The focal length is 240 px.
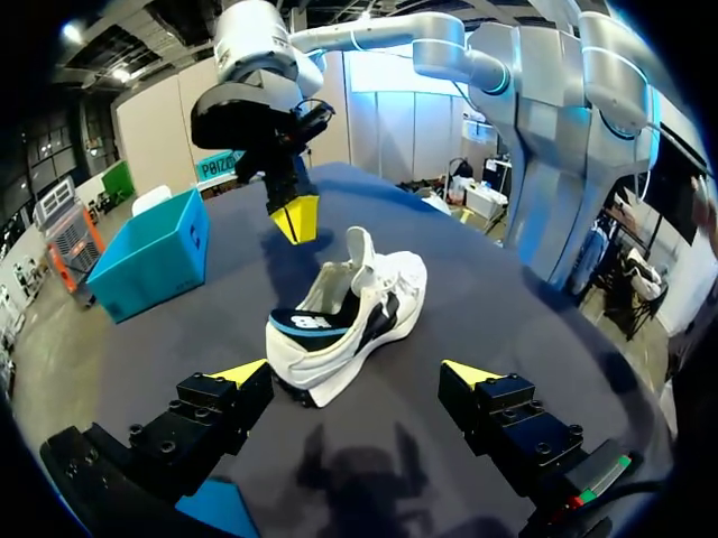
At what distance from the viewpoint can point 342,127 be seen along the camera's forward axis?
1.951 metres

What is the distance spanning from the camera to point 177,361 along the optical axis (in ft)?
0.980

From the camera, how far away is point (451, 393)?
0.093 meters

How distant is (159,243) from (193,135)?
0.331m

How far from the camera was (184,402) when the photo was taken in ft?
0.176

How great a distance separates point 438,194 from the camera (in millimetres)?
2490

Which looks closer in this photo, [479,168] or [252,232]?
[252,232]

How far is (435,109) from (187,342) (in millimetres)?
3011

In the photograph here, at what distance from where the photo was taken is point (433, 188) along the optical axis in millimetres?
2668

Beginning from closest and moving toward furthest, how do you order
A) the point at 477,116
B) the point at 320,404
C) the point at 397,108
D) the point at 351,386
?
the point at 320,404, the point at 351,386, the point at 397,108, the point at 477,116

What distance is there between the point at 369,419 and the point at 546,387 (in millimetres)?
262

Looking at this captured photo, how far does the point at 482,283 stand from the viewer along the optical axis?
40.5 cm

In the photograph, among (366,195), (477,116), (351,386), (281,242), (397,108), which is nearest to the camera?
(351,386)

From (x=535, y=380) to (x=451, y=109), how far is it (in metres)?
2.196

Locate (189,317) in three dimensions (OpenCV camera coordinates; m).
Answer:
(-0.328, 0.084, 0.374)

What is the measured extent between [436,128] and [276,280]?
110.90 inches

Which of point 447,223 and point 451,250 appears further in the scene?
point 447,223

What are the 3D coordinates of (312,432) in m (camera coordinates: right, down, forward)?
(-0.053, 0.187, 0.233)

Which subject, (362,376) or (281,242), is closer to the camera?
(362,376)

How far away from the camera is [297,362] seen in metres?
0.213

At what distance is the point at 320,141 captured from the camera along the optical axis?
196.8cm

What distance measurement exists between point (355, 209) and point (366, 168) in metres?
1.906

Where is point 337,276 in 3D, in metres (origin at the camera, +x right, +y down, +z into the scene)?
(-0.024, 0.002, 0.281)
